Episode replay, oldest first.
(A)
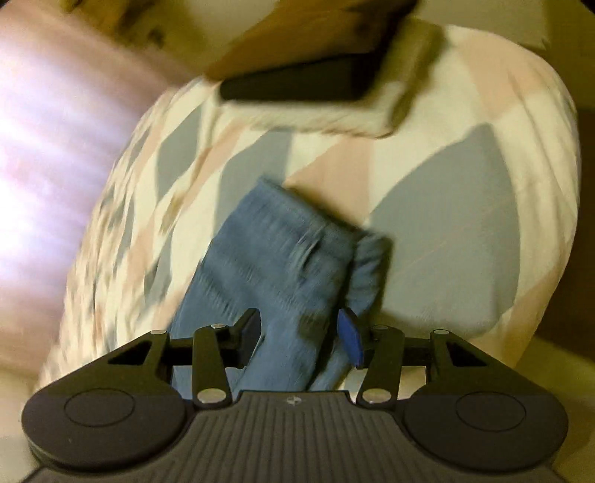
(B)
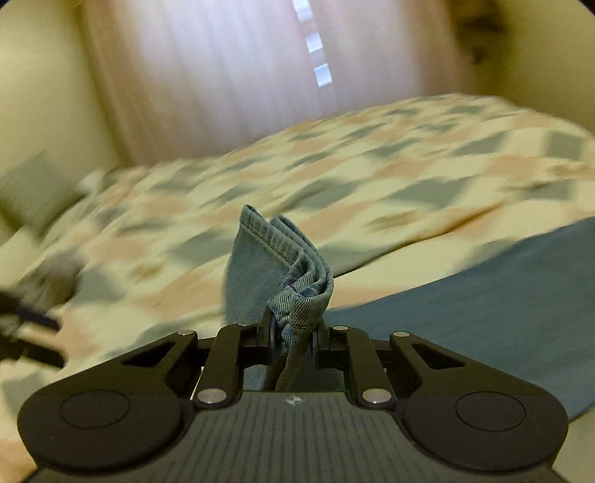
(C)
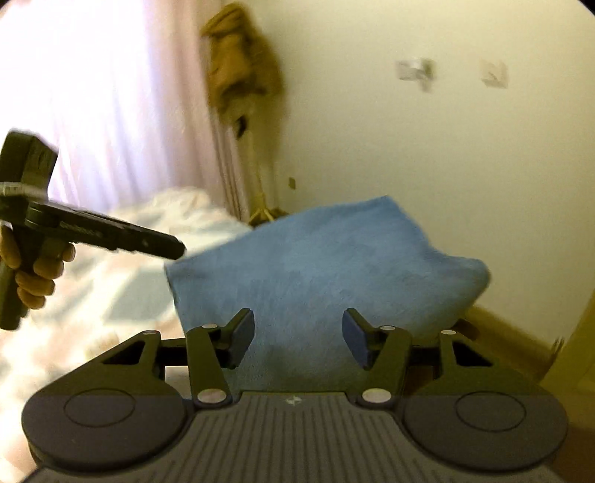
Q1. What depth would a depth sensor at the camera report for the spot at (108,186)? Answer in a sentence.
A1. The distance from the camera to the spot at (108,186) is 145.2 centimetres.

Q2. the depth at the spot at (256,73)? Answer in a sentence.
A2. Measured from the camera, the spot at (256,73) is 145.7 centimetres away.

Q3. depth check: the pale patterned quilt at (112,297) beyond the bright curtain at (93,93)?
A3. nope

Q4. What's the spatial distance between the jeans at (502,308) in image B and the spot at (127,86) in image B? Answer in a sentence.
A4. As the crow flies, the jeans at (502,308) in image B to the spot at (127,86) in image B is 217.5 centimetres.

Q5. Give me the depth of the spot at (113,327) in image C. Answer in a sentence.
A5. The camera depth at the spot at (113,327) in image C is 41.9 centimetres.

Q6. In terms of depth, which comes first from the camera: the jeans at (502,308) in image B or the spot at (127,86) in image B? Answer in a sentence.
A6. Comparing the jeans at (502,308) in image B and the spot at (127,86) in image B, the smaller distance from the camera belongs to the jeans at (502,308) in image B.

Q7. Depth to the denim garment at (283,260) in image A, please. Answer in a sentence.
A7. The denim garment at (283,260) in image A sits 21.3 centimetres from the camera.

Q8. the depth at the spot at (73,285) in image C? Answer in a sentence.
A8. The camera is separated from the spot at (73,285) in image C by 56.5 centimetres.

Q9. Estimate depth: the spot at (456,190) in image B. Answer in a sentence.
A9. Relative to the camera, the spot at (456,190) in image B sits at a depth of 45.7 centimetres.

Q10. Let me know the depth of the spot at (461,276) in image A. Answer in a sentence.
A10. The z-distance from the camera to the spot at (461,276) in image A is 15.4 centimetres.

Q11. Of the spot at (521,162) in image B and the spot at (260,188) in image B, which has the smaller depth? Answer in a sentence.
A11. In the depth comparison of the spot at (521,162) in image B and the spot at (260,188) in image B, the closer one is the spot at (521,162) in image B.

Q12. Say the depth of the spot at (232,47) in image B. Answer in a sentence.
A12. From where the picture was taken, the spot at (232,47) in image B is about 136.7 centimetres away.

